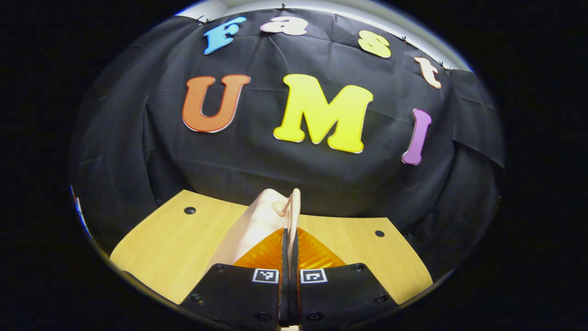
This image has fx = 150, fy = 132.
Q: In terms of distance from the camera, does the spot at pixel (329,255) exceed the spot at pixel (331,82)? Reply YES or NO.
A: NO
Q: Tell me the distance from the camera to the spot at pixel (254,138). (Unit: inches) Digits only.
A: 20.5
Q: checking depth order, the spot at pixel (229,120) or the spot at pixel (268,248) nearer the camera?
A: spot at pixel (268,248)
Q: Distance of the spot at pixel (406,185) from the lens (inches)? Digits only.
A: 22.3
